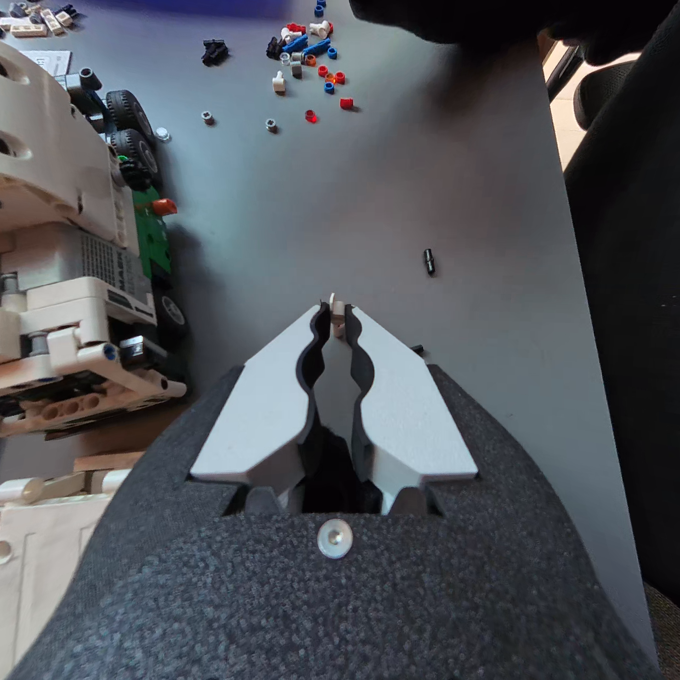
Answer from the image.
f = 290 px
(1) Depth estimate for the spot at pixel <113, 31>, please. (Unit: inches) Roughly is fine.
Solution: 9in
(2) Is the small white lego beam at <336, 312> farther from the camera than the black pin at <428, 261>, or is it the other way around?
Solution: the black pin
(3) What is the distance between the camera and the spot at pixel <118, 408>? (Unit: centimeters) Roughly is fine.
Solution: 13cm
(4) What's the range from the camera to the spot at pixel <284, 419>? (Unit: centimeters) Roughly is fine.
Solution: 8cm
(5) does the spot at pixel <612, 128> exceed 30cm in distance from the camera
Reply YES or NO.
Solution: NO
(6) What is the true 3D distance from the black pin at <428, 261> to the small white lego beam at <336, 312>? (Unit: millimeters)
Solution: 78mm
